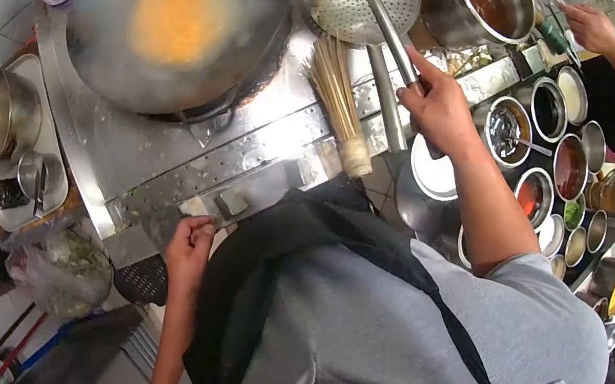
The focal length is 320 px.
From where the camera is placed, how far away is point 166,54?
51.2 centimetres

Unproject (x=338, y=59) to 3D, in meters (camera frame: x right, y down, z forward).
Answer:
(0.065, -0.262, 0.586)

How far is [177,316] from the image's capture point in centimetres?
40.8

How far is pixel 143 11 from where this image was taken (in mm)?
486

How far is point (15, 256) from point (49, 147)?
0.605m

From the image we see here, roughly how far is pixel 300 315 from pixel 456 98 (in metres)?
0.299

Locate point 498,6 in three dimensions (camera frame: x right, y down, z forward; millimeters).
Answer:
(516, -466, 607)

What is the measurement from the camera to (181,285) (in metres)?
0.419

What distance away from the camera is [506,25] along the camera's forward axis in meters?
0.625

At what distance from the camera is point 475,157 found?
0.340 metres

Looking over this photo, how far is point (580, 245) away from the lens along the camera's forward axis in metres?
0.664

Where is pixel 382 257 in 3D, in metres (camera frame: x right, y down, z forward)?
(0.069, 0.061, 0.279)

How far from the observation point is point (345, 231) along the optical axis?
1.064 feet

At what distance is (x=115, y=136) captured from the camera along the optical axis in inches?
24.21
